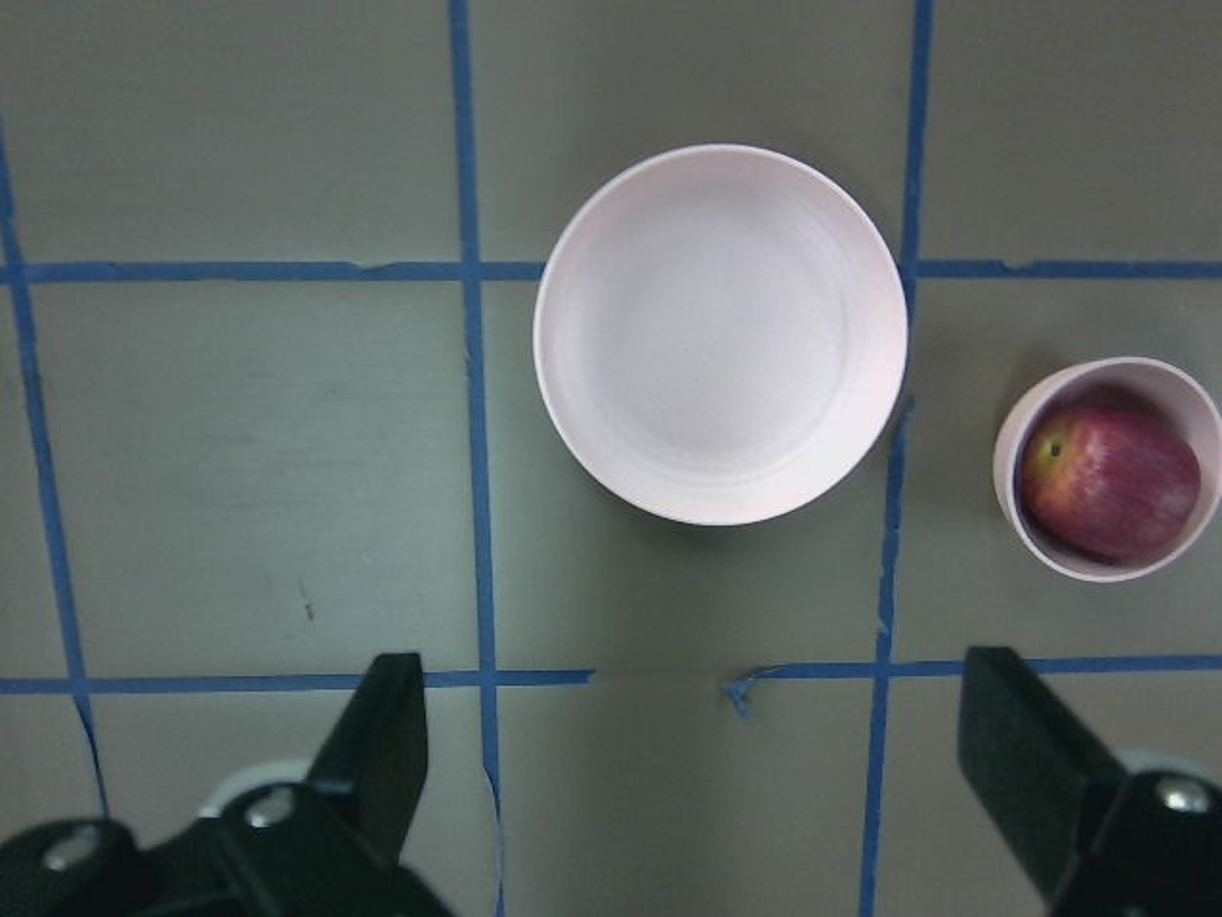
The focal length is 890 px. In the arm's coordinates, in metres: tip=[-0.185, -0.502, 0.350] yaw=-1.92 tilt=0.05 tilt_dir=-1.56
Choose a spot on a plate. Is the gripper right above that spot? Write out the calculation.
Plate: at (720, 329)
Spot straight below the gripper: (630, 410)
Error right in the image ≈ 0.051 m
Error up in the image ≈ 0.043 m
Image right, in the arm's axes = (cos(yaw), sin(yaw)) = (cos(-1.92), sin(-1.92)) = (-0.342, -0.940)
Image up, in the arm's axes = (-sin(yaw), cos(yaw)) = (0.940, -0.342)
Move = error right · image right + error up · image up = 0.051 · (-0.342, -0.940) + 0.043 · (0.940, -0.342) = (0.023, -0.063) m
Target = tip + move = (-0.185, -0.502) + (0.023, -0.063) = (-0.162, -0.565) m
Length of the move = √(0.023² + (-0.063)²) = 0.067 m
Lined up (within 0.02 m)? 0.067 ≥ 0.02, so no
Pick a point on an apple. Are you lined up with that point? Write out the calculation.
Apple: at (1114, 476)
Spot straight below the gripper: (630, 410)
Error right in the image ≈ 0.245 m
Error up in the image ≈ -0.032 m
Image right, in the arm's axes = (cos(yaw), sin(yaw)) = (cos(-1.92), sin(-1.92)) = (-0.342, -0.940)
Image up, in the arm's axes = (-sin(yaw), cos(yaw)) = (0.940, -0.342)
Move = error right · image right + error up · image up = 0.245 · (-0.342, -0.940) + (-0.032) · (0.940, -0.342) = (-0.114, -0.219) m
Target = tip + move = (-0.185, -0.502) + (-0.114, -0.219) = (-0.299, -0.721) m
Length of the move = √((-0.114)² + (-0.219)²) = 0.247 m
Lined up (within 0.02 m)? 0.247 ≥ 0.02, so no
